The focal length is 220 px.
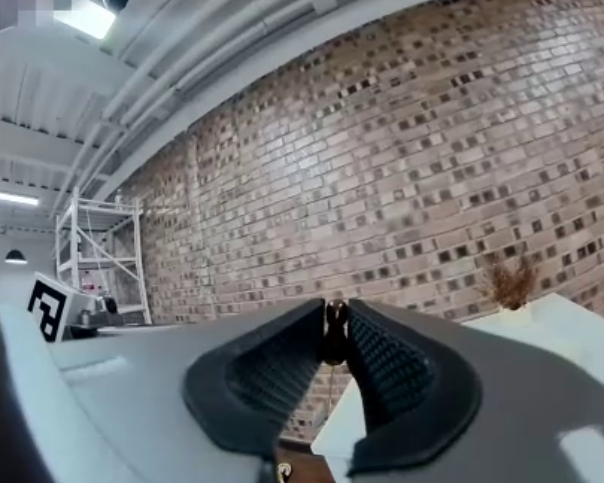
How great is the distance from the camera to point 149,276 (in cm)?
187.8

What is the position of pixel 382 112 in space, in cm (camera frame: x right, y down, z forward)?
(36.2, -58.8, 87.3)

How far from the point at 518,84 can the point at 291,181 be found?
119.5cm

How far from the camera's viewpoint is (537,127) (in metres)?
0.535

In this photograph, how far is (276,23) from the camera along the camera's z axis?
3.604 ft

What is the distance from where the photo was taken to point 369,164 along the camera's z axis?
92.4 cm

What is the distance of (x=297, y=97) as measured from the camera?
3.585 feet

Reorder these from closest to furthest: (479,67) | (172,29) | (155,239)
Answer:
(479,67) → (172,29) → (155,239)

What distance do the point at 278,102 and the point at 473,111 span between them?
1044mm

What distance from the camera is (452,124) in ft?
2.378

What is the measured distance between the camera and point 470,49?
0.621 meters

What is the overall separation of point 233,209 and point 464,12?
1726 mm

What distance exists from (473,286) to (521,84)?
3.027 feet

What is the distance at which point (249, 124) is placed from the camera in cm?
126.4

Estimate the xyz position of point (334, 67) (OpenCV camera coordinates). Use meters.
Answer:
(0.152, -0.929, 0.974)

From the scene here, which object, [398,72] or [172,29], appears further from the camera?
[172,29]

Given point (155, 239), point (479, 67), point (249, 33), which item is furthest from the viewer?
point (155, 239)

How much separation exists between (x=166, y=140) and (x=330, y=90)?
1554mm

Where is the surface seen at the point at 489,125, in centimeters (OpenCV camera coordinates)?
(76.9, -45.0, 64.5)

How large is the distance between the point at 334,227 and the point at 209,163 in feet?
3.280

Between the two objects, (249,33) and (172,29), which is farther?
(172,29)

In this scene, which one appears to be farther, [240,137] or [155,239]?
[155,239]

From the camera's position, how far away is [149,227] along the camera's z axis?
186.5cm
